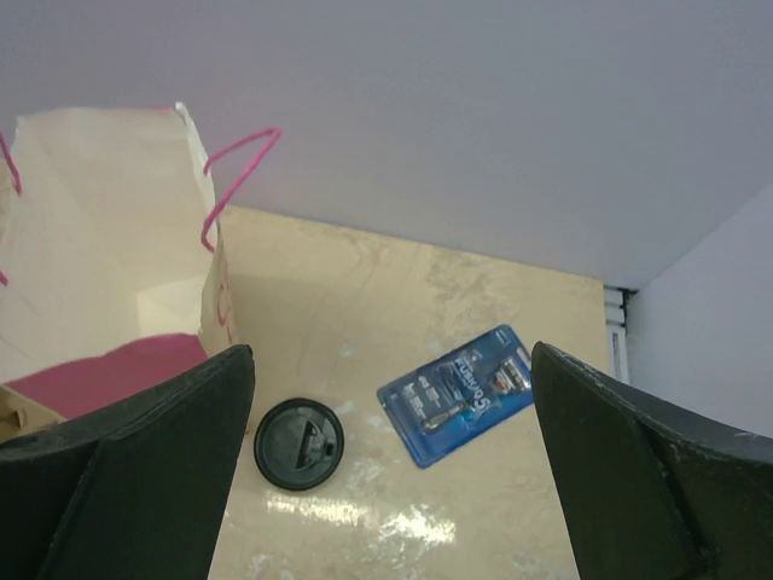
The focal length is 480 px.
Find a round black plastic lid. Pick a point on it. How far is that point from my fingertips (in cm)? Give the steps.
Where the fingertips would meet: at (391, 354), depth ≈ 14.9 cm
Round black plastic lid: at (298, 438), depth ≈ 50.1 cm
Forward = object depth − fingertip depth = 50.1 − 14.9 = 35.2 cm
Right of the fingertips ≈ -10.1 cm
Down from the fingertips ≈ 13.1 cm
Total distance = √(forward² + right² + down²) = √(35.2² + (-10.1)² + 13.1²) = 38.9 cm
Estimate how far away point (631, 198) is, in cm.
54.2
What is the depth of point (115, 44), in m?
0.468
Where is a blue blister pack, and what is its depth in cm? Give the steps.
Position in the image: (443, 404)
Edge pixels: (442, 356), (484, 430)
Apparent size = √((484 − 442)² + (430 − 356)²) = 85 px
True size ≈ 10.0 cm
Depth = focal length × true size / apparent size = 480 × 10.0 / 85 = 56.5 cm
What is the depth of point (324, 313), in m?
0.600
